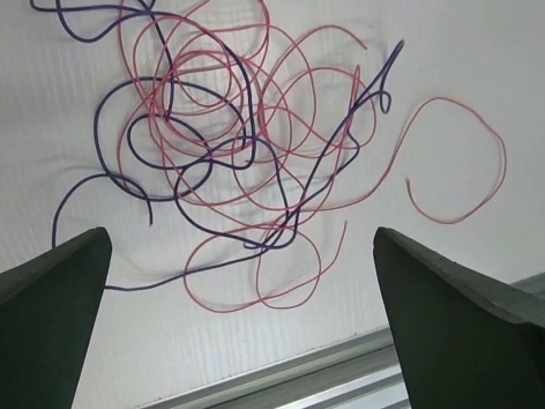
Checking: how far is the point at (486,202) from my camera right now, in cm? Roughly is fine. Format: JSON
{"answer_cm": 36}
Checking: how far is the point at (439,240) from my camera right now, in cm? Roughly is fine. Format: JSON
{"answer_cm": 36}
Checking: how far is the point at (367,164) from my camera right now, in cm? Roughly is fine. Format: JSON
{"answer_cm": 32}
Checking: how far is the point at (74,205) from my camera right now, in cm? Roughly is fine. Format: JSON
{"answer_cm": 25}
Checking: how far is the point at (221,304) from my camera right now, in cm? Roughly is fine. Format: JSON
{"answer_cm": 31}
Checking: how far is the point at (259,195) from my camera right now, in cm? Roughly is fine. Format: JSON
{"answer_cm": 29}
